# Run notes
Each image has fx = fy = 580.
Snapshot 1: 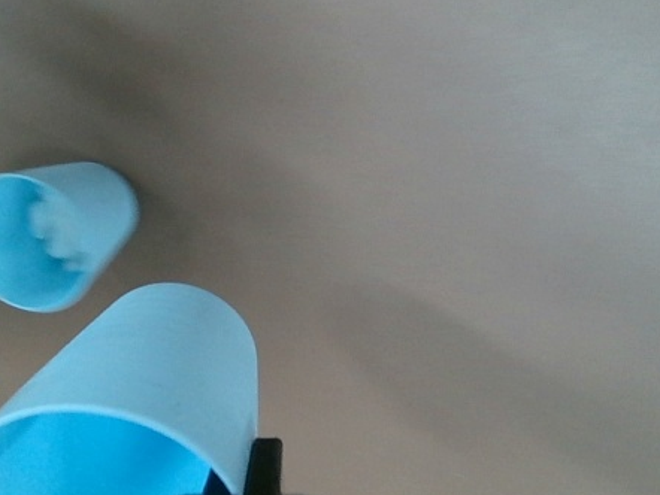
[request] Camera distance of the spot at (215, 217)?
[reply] 0.357 metres.
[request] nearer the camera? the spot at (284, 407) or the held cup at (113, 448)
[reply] The held cup at (113, 448).
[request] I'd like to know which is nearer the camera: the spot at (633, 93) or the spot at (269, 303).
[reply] The spot at (633, 93).
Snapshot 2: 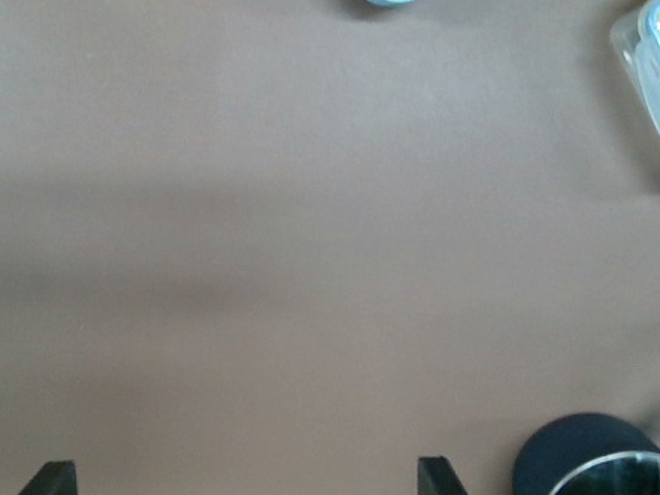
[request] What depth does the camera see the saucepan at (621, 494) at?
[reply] 0.579 metres.
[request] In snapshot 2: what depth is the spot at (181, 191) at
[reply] 0.569 metres.
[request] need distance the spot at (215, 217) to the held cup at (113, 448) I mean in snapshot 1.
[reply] 0.189 metres.
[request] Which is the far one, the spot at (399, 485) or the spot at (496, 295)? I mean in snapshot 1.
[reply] The spot at (399, 485).
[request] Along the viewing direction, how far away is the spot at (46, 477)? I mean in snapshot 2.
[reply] 0.130 metres.
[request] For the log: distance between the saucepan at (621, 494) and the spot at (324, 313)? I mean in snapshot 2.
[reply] 0.339 metres.
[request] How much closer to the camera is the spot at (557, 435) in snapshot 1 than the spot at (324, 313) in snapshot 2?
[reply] 0.219 metres.
